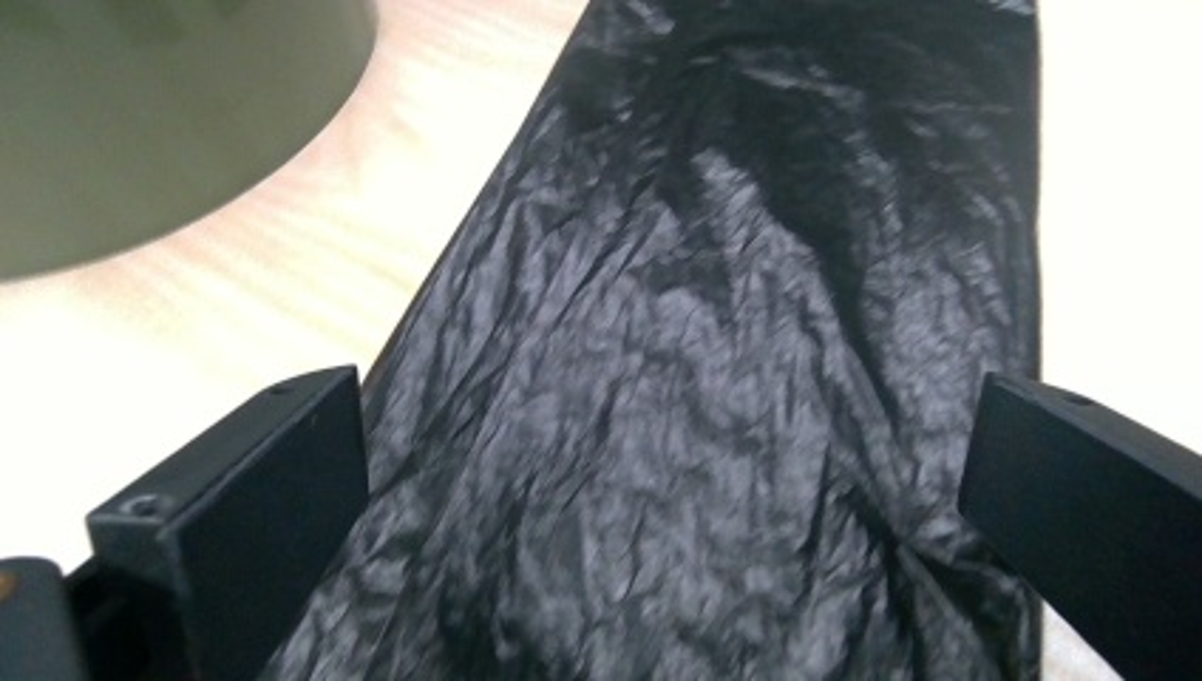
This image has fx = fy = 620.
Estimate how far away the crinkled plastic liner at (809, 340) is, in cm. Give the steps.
Actual span ≈ 13.6 cm
Edges: (392, 340), (1036, 340)
Apparent span = 1036 - 392 = 644 px
Depth = focal length · actual span / apparent span = 620 · 13.6 / 644 = 13.1 cm
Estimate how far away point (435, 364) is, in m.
0.13
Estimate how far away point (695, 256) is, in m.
0.14
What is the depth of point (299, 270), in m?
0.14
